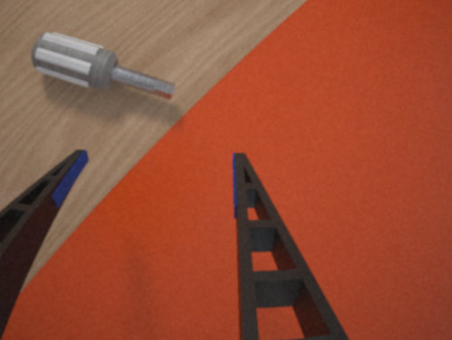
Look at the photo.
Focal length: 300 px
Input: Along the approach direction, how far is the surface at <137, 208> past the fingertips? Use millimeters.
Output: 25
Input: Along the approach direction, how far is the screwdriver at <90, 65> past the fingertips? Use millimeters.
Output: 38
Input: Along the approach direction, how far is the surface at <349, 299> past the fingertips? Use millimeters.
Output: 16
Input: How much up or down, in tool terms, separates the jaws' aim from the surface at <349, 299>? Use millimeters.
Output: down by 142
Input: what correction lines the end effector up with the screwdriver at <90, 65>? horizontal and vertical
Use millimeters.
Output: left by 39, up by 26
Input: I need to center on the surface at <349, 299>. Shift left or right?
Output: right
